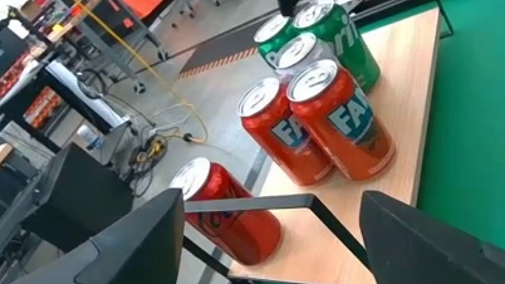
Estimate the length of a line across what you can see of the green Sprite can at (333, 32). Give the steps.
True span ≈ 12.7 cm
Opposite edges: (305, 8), (380, 73)
Span in pixels = √((380 − 305)² + (73 − 8)²) = 99 px
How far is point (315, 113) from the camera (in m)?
0.37
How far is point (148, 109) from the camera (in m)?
3.80
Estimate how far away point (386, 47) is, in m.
0.56
